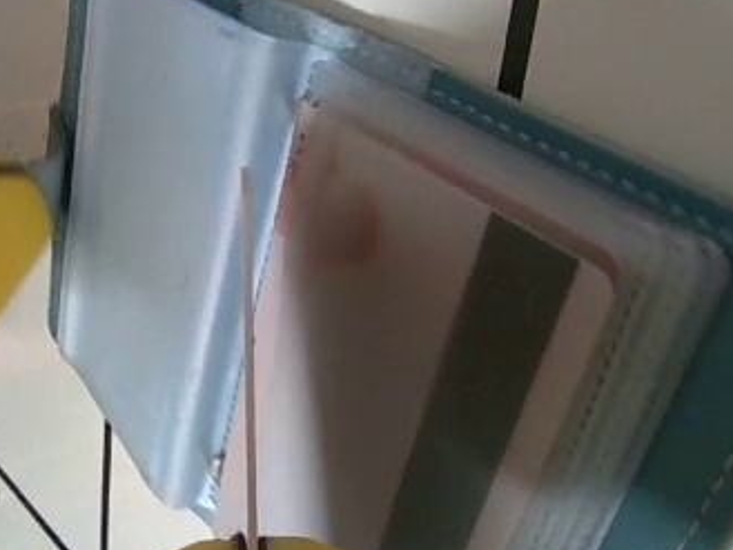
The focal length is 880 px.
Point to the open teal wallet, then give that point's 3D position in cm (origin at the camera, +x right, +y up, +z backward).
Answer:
[729,328], at (3.9, -0.6, -10.1)

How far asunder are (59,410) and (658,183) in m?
0.18

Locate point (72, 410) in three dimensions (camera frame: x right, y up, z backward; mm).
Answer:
(-80, -37, -230)

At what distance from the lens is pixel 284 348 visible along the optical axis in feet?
0.47

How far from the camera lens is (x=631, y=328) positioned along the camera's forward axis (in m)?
0.10

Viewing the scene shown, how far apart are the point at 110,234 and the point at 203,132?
46mm

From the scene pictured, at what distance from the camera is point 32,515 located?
26.4 cm

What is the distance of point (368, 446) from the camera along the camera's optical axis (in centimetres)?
13.3

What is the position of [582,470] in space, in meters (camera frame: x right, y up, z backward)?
(0.025, -0.023, -0.109)

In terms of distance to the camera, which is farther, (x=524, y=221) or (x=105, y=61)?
(x=105, y=61)

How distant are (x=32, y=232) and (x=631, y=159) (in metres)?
0.13

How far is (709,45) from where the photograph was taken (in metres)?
0.10

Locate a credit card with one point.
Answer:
(248, 370)

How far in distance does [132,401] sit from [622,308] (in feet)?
0.38

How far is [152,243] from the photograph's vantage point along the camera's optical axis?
16.9cm

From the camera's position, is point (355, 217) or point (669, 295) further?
point (355, 217)

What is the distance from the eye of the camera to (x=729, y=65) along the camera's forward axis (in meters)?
0.10

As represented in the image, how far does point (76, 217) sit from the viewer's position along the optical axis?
0.20 metres

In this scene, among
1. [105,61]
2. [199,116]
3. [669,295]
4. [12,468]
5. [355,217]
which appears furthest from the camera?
[12,468]
